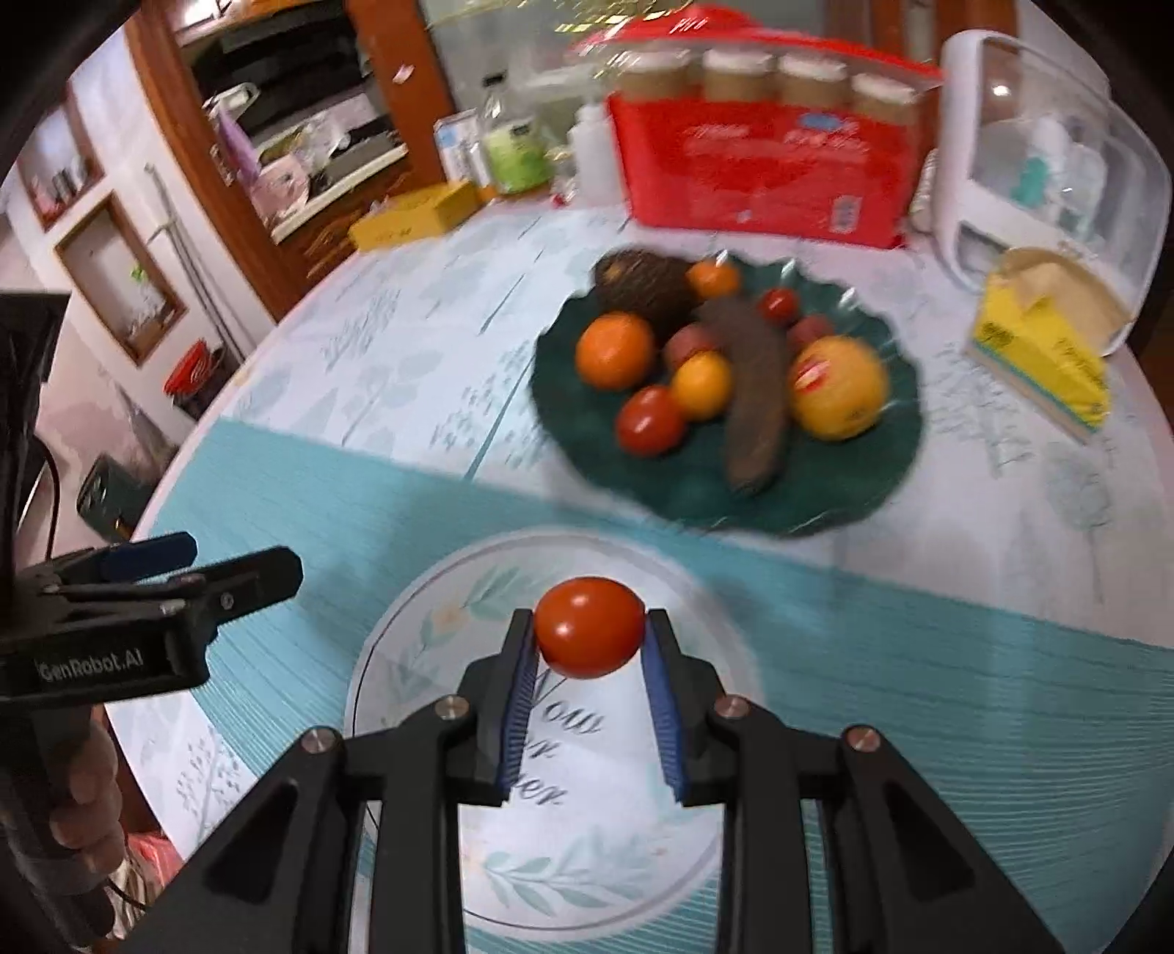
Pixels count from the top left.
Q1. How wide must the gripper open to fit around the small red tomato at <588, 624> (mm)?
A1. Roughly 29 millimeters

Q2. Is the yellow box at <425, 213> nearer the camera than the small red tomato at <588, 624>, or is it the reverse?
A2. The small red tomato

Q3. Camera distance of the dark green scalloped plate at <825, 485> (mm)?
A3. Roughly 200 millimeters

